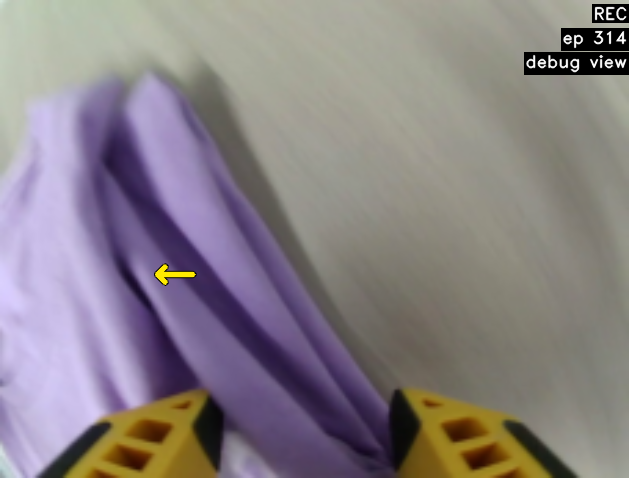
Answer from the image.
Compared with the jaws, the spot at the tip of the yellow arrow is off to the left.
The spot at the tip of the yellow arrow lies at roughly 0.092 meters from the camera.
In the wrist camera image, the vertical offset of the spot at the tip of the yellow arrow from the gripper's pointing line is 0.034 meters up.
